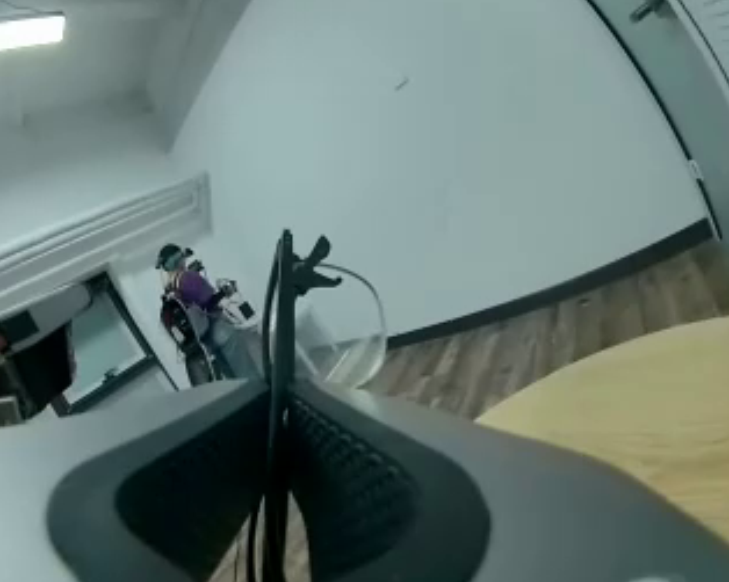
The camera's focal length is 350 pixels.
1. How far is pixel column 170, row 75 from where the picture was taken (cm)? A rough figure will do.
From the viewpoint of this photo, pixel column 170, row 75 is 238 centimetres away.
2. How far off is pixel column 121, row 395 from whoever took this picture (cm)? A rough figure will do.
Looking through the camera, pixel column 121, row 395 is about 249 centimetres away.
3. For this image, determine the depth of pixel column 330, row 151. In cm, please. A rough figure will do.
The camera sees pixel column 330, row 151 at a depth of 200 centimetres.
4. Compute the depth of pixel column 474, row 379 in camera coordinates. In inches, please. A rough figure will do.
The estimated depth of pixel column 474, row 379 from the camera is 70 inches.
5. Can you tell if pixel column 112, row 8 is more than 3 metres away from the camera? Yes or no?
No
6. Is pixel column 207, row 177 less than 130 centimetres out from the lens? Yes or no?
No
